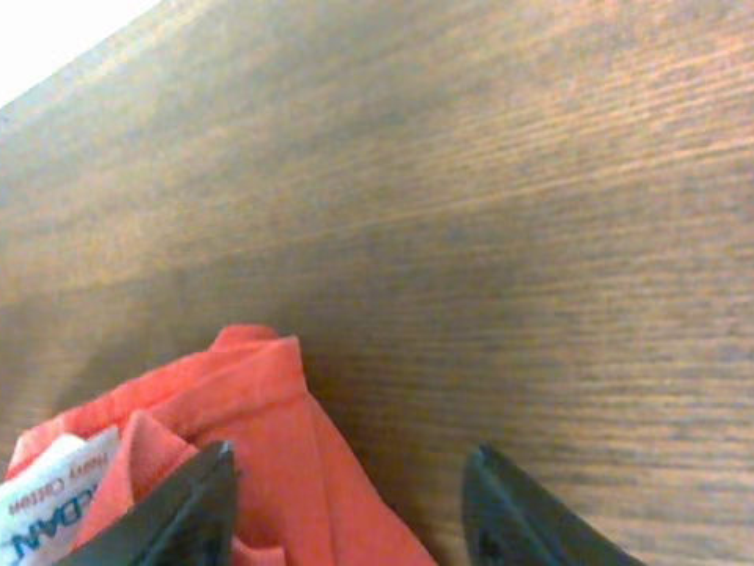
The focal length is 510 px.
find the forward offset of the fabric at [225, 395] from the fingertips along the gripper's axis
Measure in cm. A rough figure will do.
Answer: The fabric at [225, 395] is 4 centimeters ahead.
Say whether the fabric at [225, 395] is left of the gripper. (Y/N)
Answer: Y
